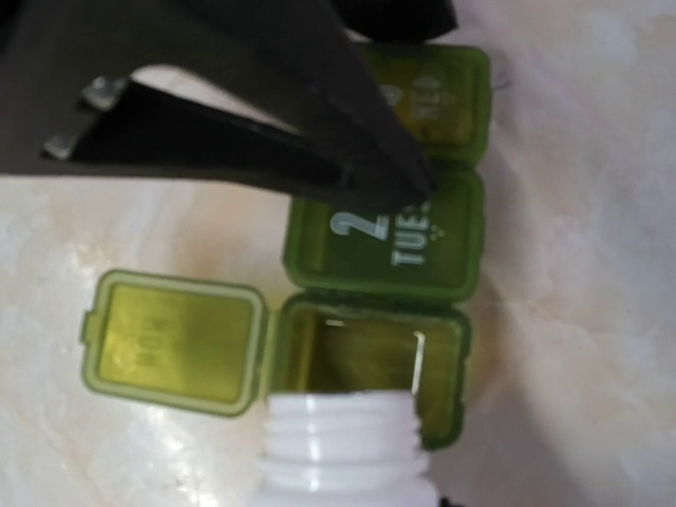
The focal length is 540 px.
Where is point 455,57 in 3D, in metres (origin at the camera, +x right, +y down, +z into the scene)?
(0.028, -0.044, 0.115)

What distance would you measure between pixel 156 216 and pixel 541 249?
102 millimetres

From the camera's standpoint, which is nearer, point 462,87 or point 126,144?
point 126,144

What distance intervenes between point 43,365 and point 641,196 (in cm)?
16.9

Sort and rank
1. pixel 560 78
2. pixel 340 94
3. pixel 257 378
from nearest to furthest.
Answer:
pixel 340 94
pixel 257 378
pixel 560 78

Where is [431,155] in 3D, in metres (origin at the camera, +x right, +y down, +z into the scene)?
(0.021, -0.021, 0.111)

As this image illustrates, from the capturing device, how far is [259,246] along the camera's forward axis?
0.456ft

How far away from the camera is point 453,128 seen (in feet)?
0.365

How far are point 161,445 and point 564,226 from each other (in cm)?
11.7

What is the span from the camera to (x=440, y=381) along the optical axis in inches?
4.19

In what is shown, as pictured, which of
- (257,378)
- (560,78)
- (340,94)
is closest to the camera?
(340,94)

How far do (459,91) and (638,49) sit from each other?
0.214 ft

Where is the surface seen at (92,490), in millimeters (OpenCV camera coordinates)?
(-65, 64, 133)

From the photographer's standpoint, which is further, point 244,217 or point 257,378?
point 244,217

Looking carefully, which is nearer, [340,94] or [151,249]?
[340,94]

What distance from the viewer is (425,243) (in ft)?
0.353

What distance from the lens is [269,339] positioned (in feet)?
0.380

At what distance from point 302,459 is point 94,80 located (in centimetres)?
6.0

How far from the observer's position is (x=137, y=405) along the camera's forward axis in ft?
0.444

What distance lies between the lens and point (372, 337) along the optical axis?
127 millimetres

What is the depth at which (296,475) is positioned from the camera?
3.09 inches

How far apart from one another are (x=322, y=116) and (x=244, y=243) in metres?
0.077

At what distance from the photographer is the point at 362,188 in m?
0.095
